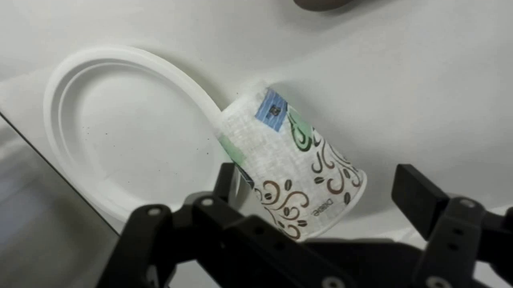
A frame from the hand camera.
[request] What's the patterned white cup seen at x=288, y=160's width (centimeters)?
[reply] About 6.7 centimeters
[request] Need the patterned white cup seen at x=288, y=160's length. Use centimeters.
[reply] About 11.4 centimeters
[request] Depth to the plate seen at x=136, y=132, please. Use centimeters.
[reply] About 32.4 centimeters
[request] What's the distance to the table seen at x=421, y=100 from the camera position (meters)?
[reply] About 0.234 meters
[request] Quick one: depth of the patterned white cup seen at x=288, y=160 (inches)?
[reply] About 8.2 inches
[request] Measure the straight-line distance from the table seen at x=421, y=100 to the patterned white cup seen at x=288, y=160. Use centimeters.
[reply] About 12.0 centimeters
